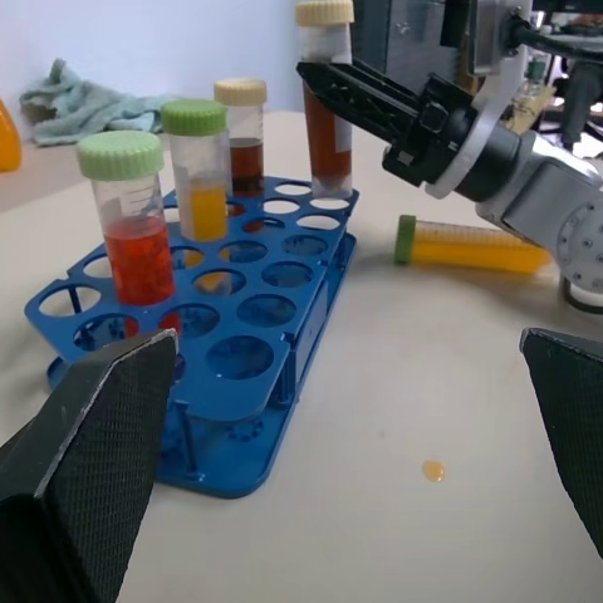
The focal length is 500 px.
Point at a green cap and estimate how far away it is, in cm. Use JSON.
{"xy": [405, 240], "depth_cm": 34.8}
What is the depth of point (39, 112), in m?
0.622
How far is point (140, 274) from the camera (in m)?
0.225
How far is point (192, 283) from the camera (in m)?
0.253
